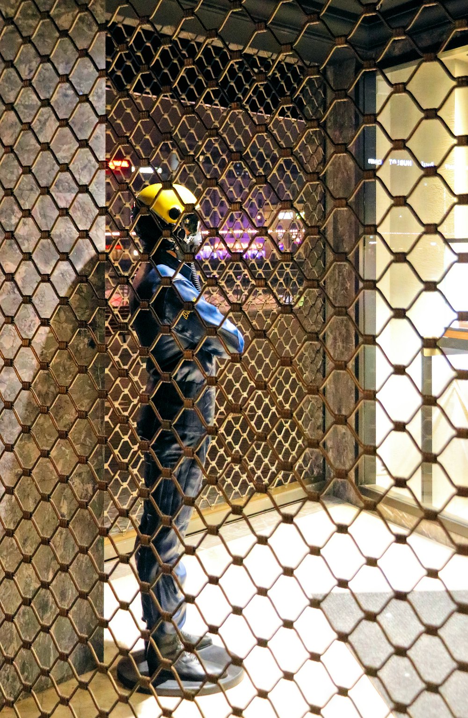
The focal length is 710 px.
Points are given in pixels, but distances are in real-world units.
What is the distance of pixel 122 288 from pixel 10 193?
1.54 metres

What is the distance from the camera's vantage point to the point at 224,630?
114 inches

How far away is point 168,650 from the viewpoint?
2.41 metres

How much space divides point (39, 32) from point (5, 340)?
3.17 feet

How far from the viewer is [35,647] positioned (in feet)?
7.84

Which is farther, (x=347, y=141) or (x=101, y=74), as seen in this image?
(x=347, y=141)

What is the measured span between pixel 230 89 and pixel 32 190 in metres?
2.11

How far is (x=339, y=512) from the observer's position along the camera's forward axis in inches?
165

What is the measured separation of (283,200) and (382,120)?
2858 millimetres

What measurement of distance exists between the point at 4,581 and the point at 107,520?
889 mm

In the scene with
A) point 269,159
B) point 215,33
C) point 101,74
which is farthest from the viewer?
point 269,159

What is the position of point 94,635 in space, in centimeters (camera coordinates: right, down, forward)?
(-50, 98, 251)

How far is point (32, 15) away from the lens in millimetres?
2174

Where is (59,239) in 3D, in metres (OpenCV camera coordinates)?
(-0.57, -0.39, 2.30)

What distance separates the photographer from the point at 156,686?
7.92 feet

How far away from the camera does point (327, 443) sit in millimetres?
4449

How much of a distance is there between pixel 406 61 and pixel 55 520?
2861 mm

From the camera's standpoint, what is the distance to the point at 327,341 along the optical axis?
4.37 meters

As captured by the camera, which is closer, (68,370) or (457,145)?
(457,145)

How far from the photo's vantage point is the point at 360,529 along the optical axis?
3.98 metres

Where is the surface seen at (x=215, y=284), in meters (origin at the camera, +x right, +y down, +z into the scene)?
(-0.04, -0.16, 1.52)

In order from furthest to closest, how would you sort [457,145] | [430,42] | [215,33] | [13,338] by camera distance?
[430,42], [13,338], [215,33], [457,145]

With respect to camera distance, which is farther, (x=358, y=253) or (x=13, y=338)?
(x=358, y=253)
